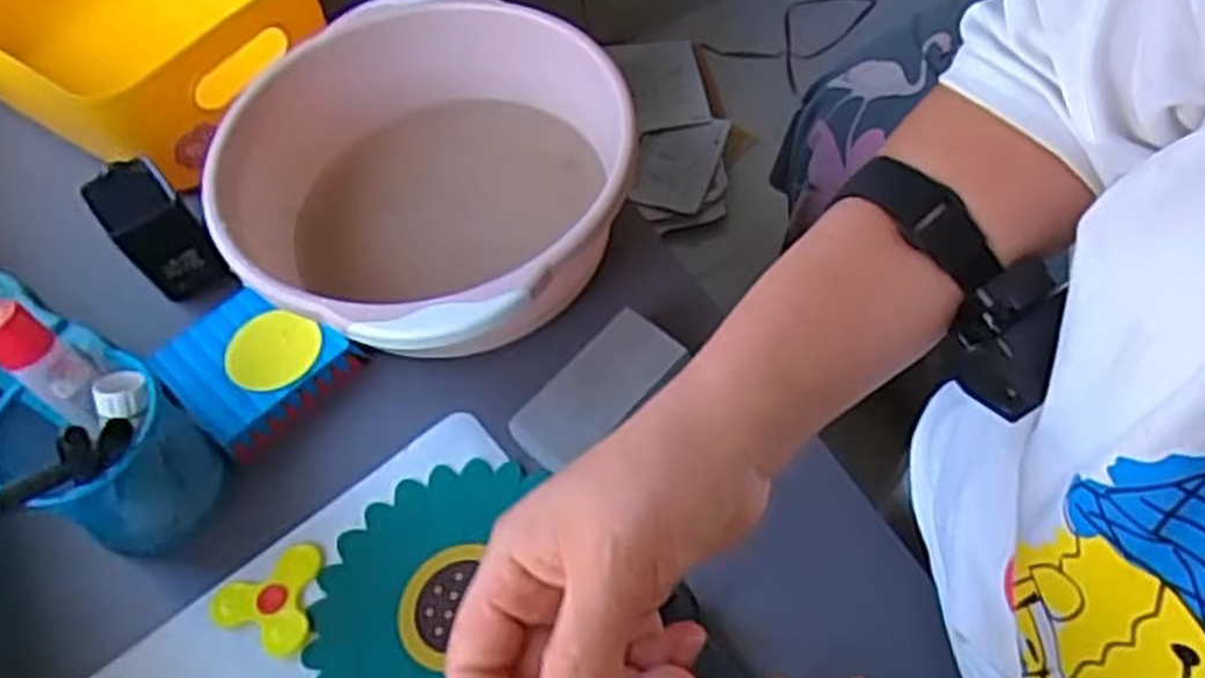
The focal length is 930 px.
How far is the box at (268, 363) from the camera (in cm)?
60.6
